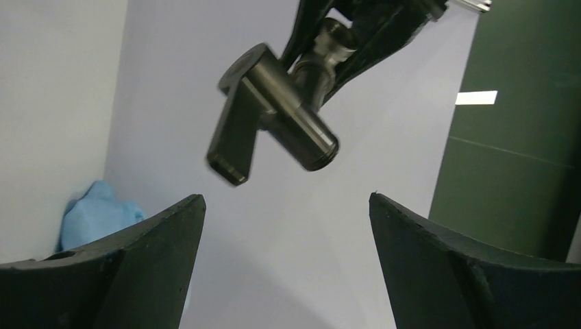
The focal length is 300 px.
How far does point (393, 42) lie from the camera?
0.579ft

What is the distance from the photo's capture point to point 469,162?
1.120 metres

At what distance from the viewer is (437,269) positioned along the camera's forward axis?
0.081 meters

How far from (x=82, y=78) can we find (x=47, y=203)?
0.182m

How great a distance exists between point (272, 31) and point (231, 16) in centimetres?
10.0

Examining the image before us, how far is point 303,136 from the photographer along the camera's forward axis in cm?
14.2

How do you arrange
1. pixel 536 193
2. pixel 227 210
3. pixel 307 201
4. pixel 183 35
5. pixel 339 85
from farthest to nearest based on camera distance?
pixel 536 193, pixel 307 201, pixel 227 210, pixel 183 35, pixel 339 85

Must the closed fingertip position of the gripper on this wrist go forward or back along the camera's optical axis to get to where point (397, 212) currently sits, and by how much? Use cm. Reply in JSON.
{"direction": "back", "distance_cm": 3.7}

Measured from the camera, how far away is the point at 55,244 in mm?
421

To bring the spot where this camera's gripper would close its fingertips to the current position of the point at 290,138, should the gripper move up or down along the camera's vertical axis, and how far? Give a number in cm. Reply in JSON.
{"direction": "up", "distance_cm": 3.0}

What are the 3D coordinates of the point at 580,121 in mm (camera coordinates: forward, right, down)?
(1249, 1237, -187)

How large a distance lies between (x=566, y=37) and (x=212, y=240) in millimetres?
1510

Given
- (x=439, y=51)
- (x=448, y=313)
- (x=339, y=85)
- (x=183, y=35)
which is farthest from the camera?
(x=439, y=51)

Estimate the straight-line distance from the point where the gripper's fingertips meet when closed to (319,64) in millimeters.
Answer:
81

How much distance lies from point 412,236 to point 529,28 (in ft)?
4.662

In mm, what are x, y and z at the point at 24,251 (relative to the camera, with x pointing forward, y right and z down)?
(340, -307, 99)

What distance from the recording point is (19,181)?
0.307 metres

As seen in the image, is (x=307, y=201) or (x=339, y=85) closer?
(x=339, y=85)

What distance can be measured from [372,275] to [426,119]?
500 mm

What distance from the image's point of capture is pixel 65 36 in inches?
13.95

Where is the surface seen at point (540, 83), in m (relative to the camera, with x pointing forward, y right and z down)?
(1.152, 0.986, -0.321)

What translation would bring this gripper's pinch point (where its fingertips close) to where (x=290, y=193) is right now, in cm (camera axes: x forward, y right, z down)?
(63.5, 0.6, 5.7)

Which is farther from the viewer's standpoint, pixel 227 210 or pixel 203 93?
pixel 227 210

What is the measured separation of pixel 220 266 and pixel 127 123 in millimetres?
407

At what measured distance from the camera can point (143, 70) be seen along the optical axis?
2.090ft

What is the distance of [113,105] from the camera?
1.931 feet

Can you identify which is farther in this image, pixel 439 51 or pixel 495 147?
pixel 495 147
